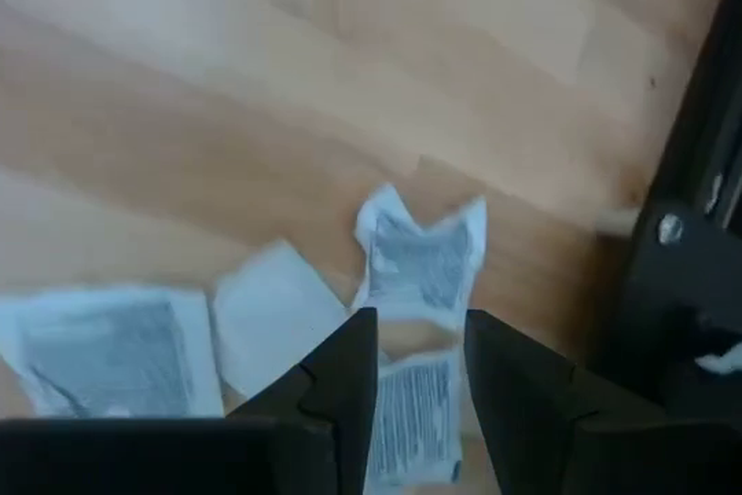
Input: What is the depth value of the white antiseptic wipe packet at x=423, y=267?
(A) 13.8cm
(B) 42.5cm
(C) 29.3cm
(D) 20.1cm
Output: A
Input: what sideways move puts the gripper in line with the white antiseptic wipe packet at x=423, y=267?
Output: 0.3cm right
